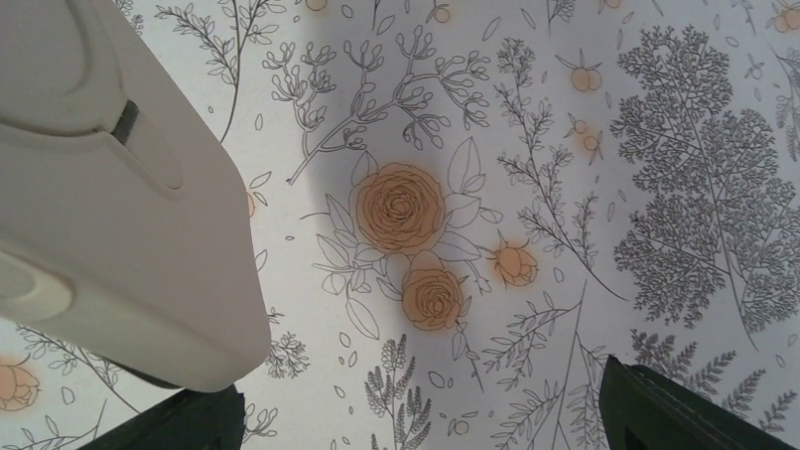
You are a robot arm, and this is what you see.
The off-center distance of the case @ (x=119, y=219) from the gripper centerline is 5.1 cm left.
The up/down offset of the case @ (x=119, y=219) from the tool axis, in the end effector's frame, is 4.5 cm up.
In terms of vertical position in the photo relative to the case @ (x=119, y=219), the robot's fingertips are further down.
